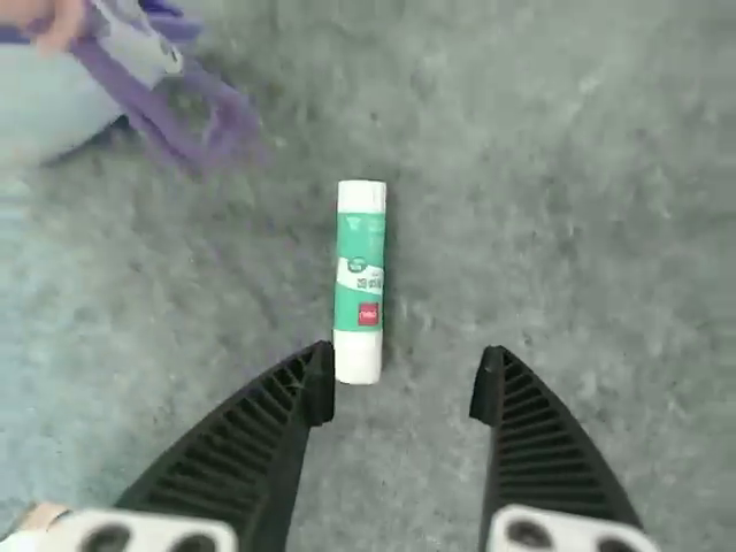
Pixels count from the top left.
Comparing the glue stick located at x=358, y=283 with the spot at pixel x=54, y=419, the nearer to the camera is the glue stick located at x=358, y=283.
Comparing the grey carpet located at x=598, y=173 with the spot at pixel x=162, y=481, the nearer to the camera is the spot at pixel x=162, y=481.
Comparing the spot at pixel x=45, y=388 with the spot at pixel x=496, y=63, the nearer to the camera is the spot at pixel x=496, y=63.
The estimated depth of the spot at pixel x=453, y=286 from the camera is 21.5 cm.
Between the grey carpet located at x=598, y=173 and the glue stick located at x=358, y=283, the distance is 10.3 cm.
